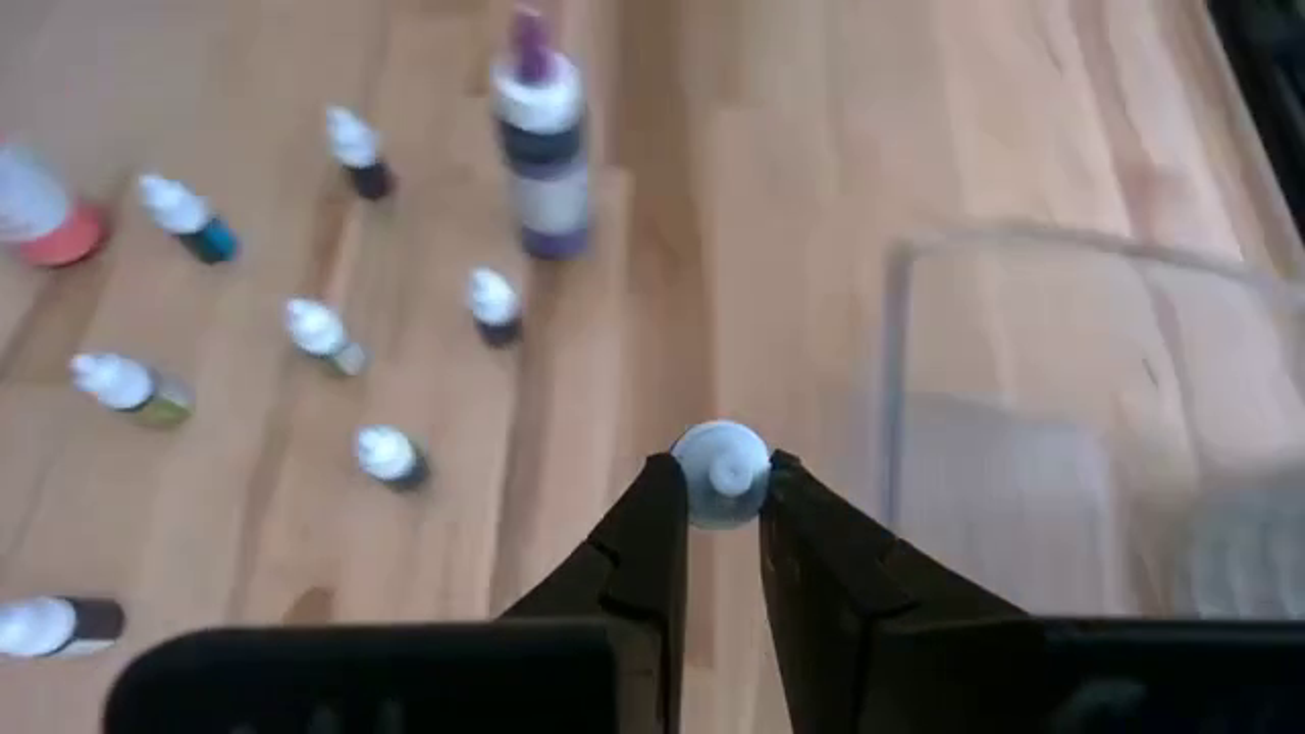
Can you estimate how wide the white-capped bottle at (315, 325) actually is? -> ~1.9 cm
